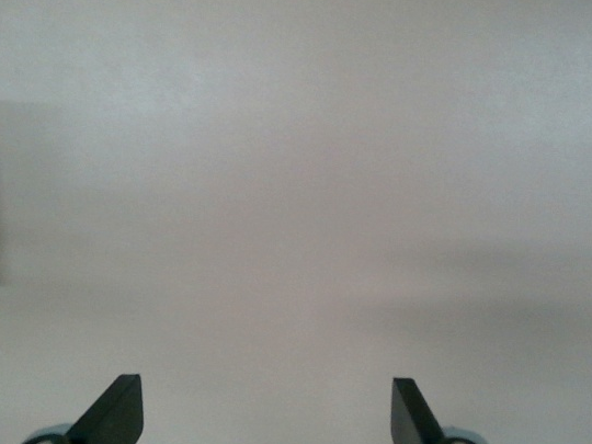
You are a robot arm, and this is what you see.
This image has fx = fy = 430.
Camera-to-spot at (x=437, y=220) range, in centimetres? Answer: 54.5cm
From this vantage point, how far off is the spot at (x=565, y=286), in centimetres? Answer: 54.7cm
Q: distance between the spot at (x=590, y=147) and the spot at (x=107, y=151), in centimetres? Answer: 61.1cm
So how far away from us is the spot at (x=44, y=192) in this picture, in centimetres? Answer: 57.4cm
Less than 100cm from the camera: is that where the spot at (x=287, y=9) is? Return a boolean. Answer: true
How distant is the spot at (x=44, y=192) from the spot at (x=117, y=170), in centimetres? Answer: 11.0cm
